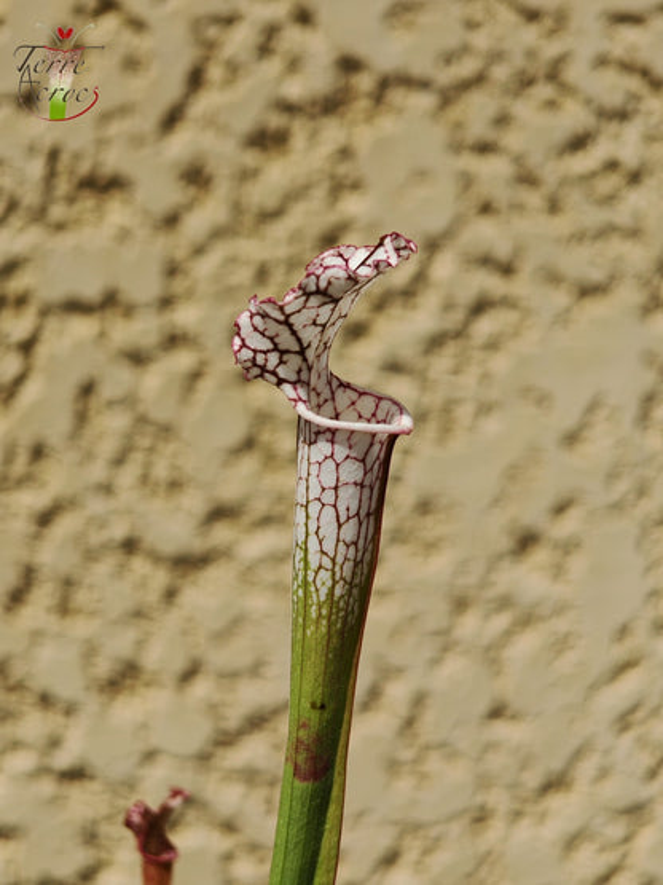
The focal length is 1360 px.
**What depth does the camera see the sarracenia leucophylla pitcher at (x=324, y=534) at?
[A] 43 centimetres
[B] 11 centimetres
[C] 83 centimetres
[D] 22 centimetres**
[A]

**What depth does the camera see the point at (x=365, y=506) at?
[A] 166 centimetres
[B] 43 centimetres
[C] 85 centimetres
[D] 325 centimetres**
[B]

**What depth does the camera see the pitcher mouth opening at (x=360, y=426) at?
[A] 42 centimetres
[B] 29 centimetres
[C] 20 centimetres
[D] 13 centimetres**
[A]

